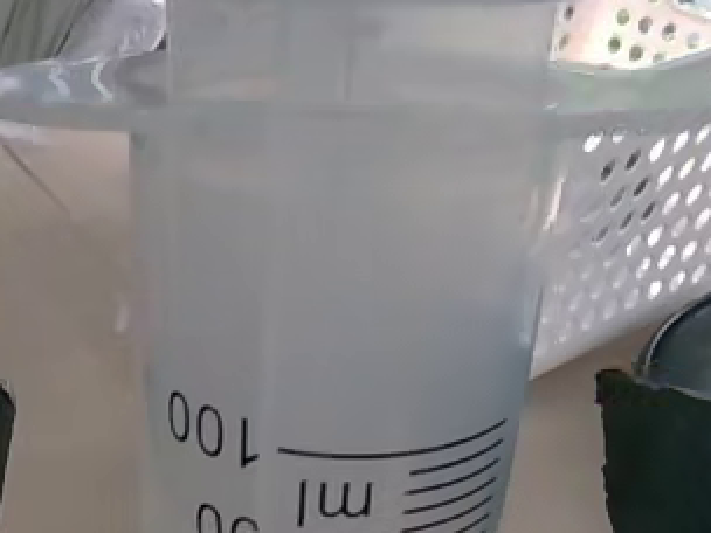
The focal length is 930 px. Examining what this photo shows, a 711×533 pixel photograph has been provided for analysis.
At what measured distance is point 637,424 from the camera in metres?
0.101

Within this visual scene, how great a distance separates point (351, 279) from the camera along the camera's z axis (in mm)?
82

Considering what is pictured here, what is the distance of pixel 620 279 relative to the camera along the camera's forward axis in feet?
1.245

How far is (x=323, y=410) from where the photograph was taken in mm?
86

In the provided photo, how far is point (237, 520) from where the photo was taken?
0.090 metres

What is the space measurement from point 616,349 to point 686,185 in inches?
3.05

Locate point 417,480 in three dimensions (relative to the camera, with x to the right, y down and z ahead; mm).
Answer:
(6, 21, 90)

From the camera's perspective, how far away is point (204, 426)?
89 mm

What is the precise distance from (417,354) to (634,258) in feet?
1.013

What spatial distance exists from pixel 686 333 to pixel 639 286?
0.029m

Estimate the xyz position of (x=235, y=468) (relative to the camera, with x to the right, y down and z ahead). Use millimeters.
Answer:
(-12, 20, 89)

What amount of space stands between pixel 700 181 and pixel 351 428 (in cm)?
31.9

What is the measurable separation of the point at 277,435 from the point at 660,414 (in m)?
0.038

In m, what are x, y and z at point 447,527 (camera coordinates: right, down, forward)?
(0.009, 0.026, 0.094)

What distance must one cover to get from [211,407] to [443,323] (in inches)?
0.91

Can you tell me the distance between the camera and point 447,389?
0.088 metres

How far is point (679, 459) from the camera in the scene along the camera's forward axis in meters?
0.089

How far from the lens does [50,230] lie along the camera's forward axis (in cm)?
42.5
